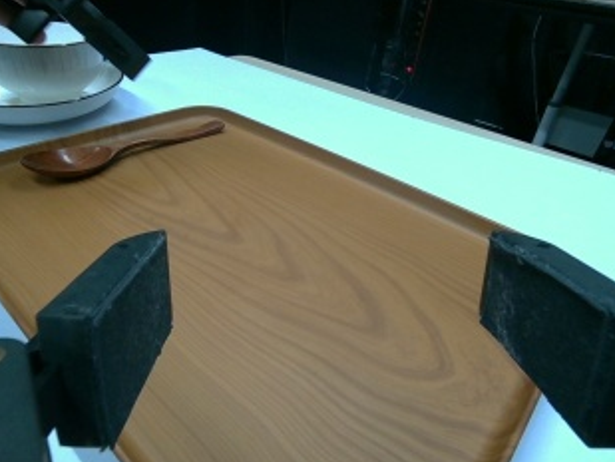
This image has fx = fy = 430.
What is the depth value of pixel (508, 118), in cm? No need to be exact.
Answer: The depth is 183 centimeters.
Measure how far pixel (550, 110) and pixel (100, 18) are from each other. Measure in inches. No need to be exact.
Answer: 65 inches
